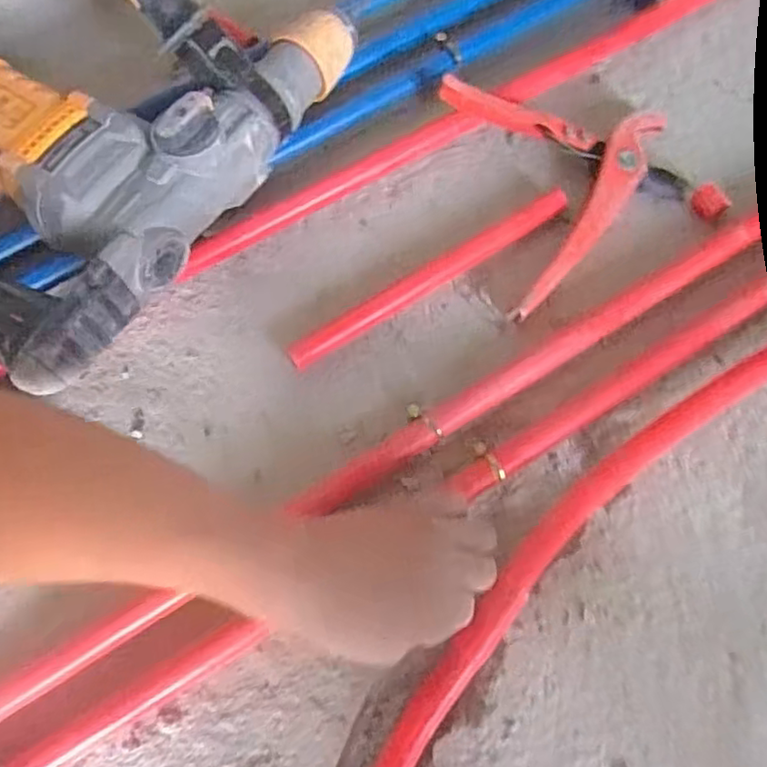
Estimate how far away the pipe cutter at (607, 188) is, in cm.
49.1
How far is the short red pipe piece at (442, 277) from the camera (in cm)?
48.4
